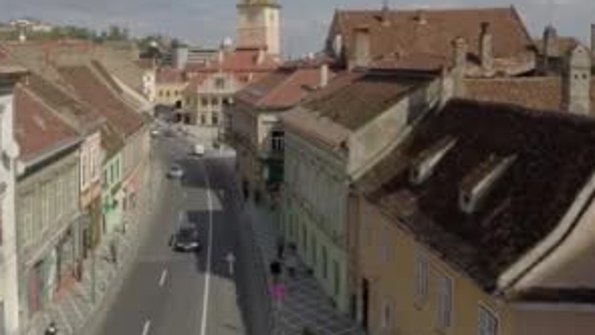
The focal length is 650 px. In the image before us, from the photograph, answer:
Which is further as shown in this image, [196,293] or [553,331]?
[196,293]

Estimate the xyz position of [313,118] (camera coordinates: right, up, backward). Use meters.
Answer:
(0.78, 2.72, -35.55)

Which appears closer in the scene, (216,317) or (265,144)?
(216,317)

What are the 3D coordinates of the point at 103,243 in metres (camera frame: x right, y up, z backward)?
(-11.93, -4.66, -39.16)

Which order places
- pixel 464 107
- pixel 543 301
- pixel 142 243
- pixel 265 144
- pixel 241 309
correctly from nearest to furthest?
pixel 543 301
pixel 464 107
pixel 241 309
pixel 142 243
pixel 265 144

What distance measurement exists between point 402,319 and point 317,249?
11.2 m

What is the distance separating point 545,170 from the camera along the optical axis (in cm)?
1762

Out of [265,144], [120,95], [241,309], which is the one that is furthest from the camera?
[120,95]

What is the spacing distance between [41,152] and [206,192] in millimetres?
31382

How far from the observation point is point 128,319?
27805mm

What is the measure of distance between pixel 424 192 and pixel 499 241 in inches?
215

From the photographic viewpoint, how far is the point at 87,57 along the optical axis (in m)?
56.5

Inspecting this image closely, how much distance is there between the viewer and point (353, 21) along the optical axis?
58.8 metres

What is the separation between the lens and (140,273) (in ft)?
112

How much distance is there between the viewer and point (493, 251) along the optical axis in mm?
16486

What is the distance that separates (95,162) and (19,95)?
7.71 meters

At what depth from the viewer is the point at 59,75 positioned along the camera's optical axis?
1693 inches

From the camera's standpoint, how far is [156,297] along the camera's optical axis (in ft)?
100.0

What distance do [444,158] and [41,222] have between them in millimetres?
16499

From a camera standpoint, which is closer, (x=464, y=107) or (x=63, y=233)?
(x=464, y=107)

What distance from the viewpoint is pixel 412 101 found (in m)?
27.8

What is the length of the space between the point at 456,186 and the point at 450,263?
3615 millimetres

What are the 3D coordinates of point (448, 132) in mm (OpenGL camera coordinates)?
(5341, 1335, -24410)
